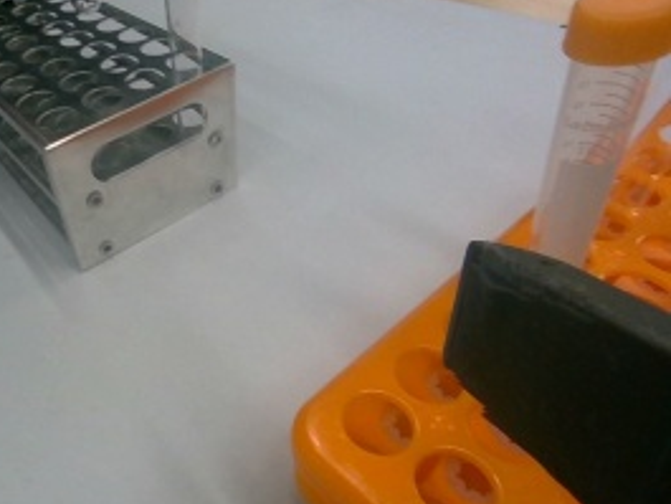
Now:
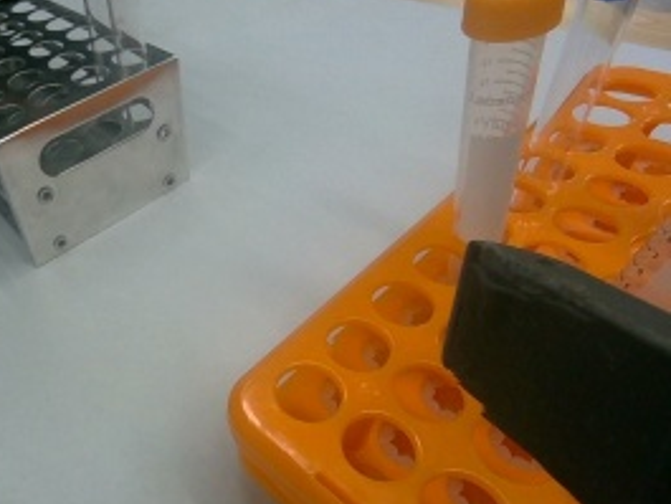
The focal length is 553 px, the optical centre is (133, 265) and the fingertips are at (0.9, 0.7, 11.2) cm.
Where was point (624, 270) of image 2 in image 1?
out of view
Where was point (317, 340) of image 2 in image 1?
[386, 367]
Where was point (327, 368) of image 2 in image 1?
[397, 398]
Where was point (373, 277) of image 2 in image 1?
[442, 302]
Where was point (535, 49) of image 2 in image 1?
[642, 73]
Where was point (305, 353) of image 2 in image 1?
[373, 380]
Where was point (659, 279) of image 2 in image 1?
out of view
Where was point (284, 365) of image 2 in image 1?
[352, 393]
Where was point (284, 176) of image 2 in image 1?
[337, 186]
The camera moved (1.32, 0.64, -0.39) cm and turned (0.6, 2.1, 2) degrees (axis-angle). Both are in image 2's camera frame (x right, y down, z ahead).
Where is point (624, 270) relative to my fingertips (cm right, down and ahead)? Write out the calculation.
In image 1: out of view, so can't triangulate
Depth ≈ 15.6 cm
Right of the camera ≈ 14.0 cm
Down from the camera ≈ 0.1 cm
Offset = (right, down, depth) - fingertips = (14.0, 0.1, 15.6) - (0.9, 0.7, 11.2) = (13.1, -0.6, 4.4) cm
Between the fingers? no
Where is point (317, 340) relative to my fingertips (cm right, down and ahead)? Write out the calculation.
In image 1: (386, 367)
Lens distortion: small
Without the rotation = (386, 367) rotated by (-0.6, -2.1, -2) degrees = (366, 363)
Shift in x = 366 - 317 = 49 px
Pixels from centre = 366 - 133 = 233 px
Depth = (focal length · move right - pixels from centre · move ahead) / shift = (553 · 1.32 - 233 · (-0.39)) / 49 = (729.96 - (-90.87)) / 49 = 820.83 / 49 = 16.8 cm
Right of the camera = (x - centre x) · depth / focal length = (317 - 133) · 16.8 / 553 = 5.6 cm
Down from the camera = (y - centre y) · depth / focal length = (340 - 265) · 16.8 / 553 = 2.3 cm
Offset = (right, down, depth) - fingertips = (5.6, 2.3, 16.8) - (0.9, 0.7, 11.2) = (4.7, 1.6, 5.6) cm
Between the fingers? no
